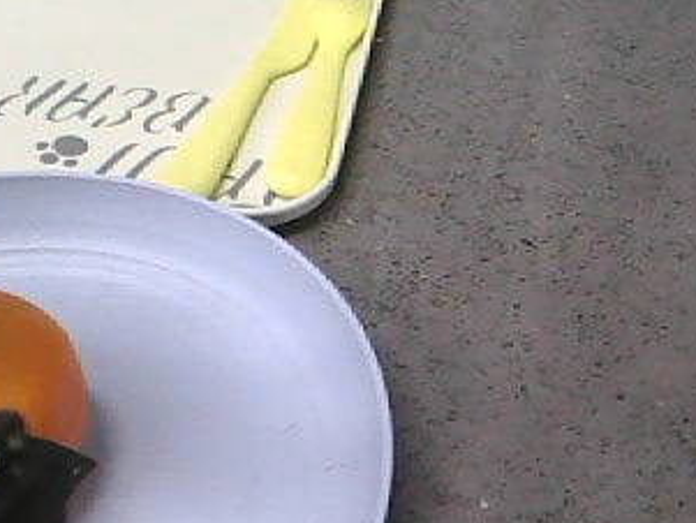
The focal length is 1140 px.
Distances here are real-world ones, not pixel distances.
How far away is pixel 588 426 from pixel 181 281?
13.8cm

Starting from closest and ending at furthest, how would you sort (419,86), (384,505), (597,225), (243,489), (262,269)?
(384,505) → (243,489) → (262,269) → (597,225) → (419,86)

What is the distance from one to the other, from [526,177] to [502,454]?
0.440ft

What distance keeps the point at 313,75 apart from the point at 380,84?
30mm

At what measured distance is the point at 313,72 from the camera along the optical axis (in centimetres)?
47.7

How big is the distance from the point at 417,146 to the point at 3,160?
0.160 meters

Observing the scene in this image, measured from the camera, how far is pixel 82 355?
0.365 metres

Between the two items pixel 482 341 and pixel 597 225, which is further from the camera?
pixel 597 225

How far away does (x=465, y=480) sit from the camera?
338 millimetres

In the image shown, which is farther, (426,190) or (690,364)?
(426,190)

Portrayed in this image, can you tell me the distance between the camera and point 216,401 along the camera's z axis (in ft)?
1.148

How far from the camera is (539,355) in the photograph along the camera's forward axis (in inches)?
14.70

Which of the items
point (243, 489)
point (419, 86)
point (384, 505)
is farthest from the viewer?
point (419, 86)

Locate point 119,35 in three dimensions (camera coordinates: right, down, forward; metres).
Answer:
(-0.101, -0.100, 0.500)

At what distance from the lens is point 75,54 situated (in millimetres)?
488

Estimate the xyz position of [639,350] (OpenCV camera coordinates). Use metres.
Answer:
(0.096, 0.029, 0.376)

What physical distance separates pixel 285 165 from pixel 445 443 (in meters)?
0.133

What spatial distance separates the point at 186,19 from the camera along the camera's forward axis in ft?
1.678

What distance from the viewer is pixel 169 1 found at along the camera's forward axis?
0.523 metres

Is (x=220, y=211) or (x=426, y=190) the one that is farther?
(x=426, y=190)

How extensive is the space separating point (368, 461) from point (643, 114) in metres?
0.234

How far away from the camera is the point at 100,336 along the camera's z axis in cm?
36.9

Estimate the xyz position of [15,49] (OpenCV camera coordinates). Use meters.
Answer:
(-0.144, -0.091, 0.490)
